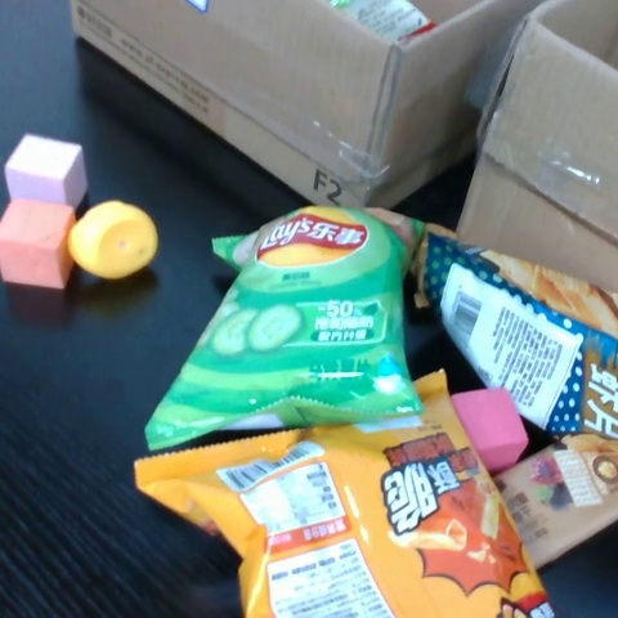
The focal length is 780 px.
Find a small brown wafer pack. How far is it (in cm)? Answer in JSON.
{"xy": [573, 489], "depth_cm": 44.9}
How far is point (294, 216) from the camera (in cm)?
46.1
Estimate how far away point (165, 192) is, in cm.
53.6
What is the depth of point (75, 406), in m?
0.426
